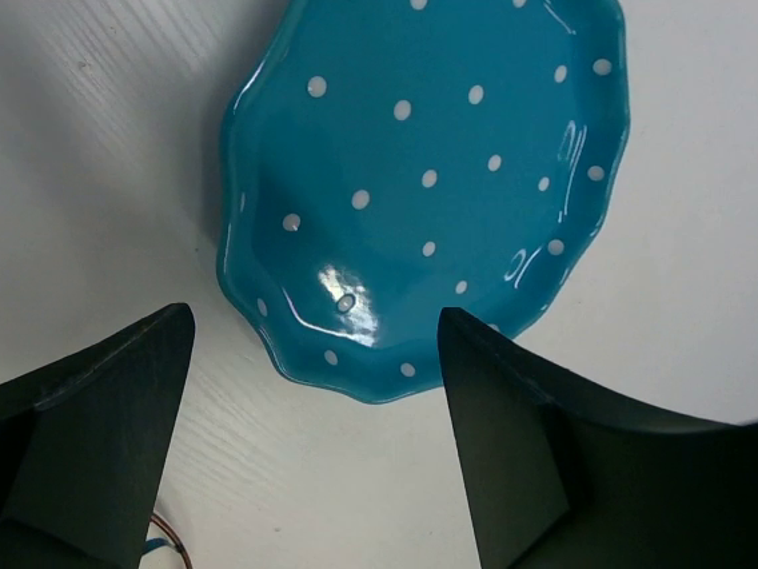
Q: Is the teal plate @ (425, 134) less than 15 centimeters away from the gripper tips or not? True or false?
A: true
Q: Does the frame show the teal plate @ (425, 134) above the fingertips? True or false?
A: true
